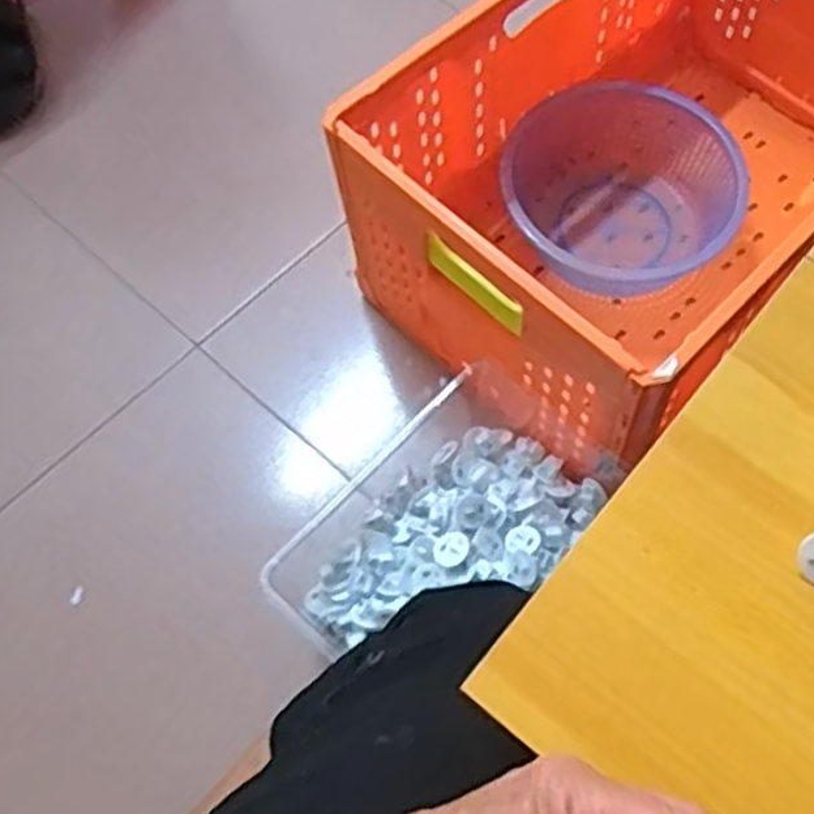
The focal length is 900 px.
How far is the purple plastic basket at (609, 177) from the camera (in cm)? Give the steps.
Opposite edges: (499, 189), (749, 189)
Actual size: about 30.4 cm
Apparent size = 749 - 499 = 250 px
Depth = focal length * actual size / apparent size = 900 * 30.4 / 250 = 109.4 cm
